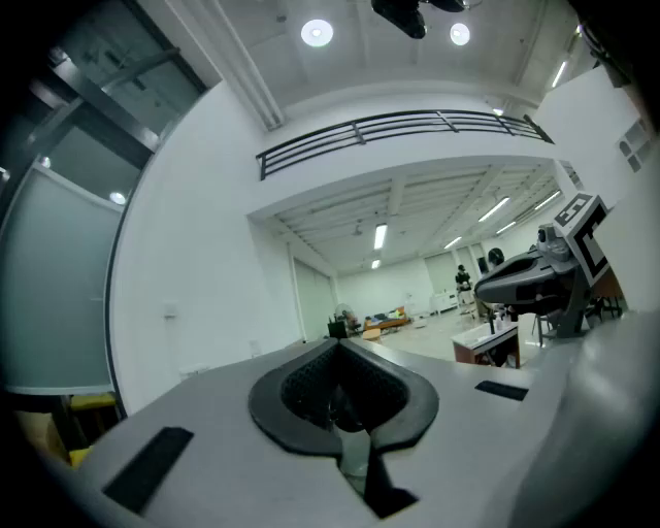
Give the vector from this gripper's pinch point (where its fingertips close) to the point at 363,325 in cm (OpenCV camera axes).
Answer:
(120.1, 251.1, 596.6)

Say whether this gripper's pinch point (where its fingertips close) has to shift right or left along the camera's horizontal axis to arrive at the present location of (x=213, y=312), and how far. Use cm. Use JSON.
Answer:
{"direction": "left", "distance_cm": 97.6}

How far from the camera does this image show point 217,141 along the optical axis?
132.1 cm

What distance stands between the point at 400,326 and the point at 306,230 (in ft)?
17.113

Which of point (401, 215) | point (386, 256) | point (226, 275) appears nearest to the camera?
point (226, 275)

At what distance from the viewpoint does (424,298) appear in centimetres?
587.0

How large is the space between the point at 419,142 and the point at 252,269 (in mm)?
2533

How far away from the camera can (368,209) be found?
2.709 m

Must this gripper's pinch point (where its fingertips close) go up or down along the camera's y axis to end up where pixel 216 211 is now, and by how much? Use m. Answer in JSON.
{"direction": "up", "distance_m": 0.561}

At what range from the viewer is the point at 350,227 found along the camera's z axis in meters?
3.230

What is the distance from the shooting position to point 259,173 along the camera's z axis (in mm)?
2301

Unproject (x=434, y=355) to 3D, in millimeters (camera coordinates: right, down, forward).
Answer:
(1988, 1828, 2498)

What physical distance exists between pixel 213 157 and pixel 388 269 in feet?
21.182

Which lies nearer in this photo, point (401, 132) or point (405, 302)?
point (401, 132)

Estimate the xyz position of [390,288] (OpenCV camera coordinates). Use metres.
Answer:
(2.348, 1.053, 6.237)

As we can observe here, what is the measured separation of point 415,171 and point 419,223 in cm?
228.8

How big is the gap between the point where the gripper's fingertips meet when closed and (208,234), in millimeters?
1572

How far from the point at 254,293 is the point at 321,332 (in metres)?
2.472

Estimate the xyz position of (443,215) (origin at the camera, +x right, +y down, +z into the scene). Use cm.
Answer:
(274.3, -120.4, 332.9)

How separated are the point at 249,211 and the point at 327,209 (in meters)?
1.236

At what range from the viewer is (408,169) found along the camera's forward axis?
5.102 ft

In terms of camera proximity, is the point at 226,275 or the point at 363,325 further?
the point at 363,325

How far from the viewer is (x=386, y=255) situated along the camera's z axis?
554.7cm

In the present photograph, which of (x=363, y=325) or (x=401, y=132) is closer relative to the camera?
(x=401, y=132)

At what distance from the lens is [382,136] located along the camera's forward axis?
5.991 feet

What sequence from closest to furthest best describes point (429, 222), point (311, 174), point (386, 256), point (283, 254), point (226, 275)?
point (226, 275), point (311, 174), point (283, 254), point (429, 222), point (386, 256)

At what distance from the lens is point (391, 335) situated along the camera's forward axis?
4877 mm
